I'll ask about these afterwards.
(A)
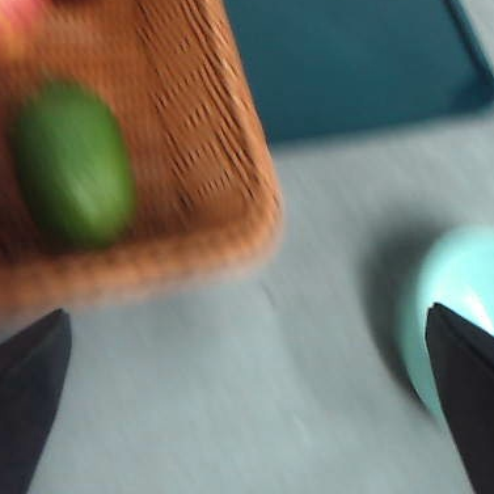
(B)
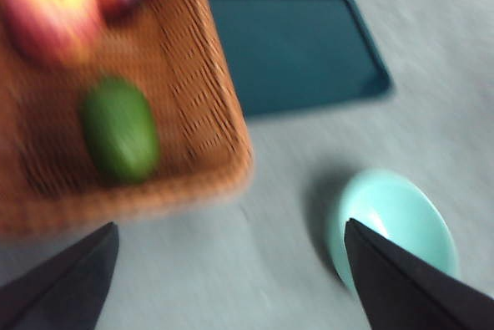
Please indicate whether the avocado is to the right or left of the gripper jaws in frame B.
Left

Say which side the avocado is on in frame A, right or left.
Left

